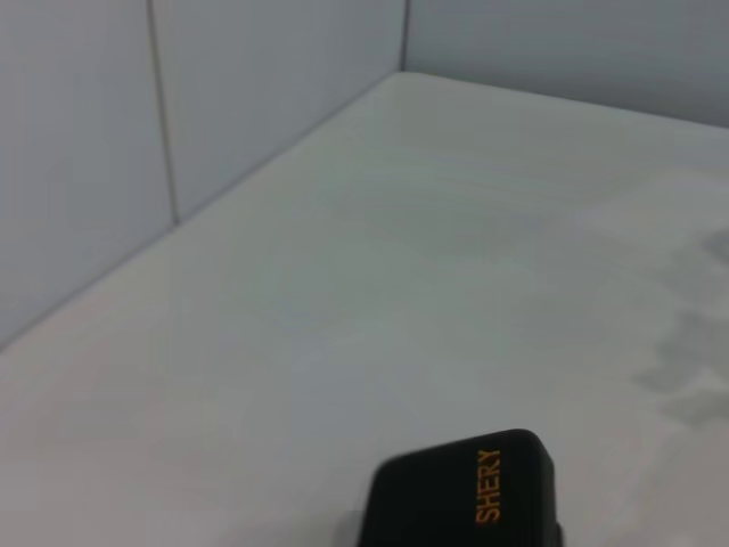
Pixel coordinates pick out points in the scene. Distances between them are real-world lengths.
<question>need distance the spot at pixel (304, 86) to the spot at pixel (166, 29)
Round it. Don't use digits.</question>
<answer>Seven inches</answer>
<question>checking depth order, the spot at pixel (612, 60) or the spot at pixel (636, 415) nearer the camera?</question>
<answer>The spot at pixel (636, 415)</answer>
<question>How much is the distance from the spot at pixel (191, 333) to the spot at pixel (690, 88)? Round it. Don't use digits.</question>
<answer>Twenty-one inches</answer>
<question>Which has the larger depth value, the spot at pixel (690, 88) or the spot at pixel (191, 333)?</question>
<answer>The spot at pixel (690, 88)</answer>
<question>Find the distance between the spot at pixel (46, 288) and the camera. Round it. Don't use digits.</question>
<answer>Fifteen inches</answer>
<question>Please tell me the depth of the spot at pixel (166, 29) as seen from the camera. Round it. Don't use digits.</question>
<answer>Seventeen inches</answer>
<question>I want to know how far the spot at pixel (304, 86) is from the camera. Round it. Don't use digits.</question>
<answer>Twenty-three inches</answer>
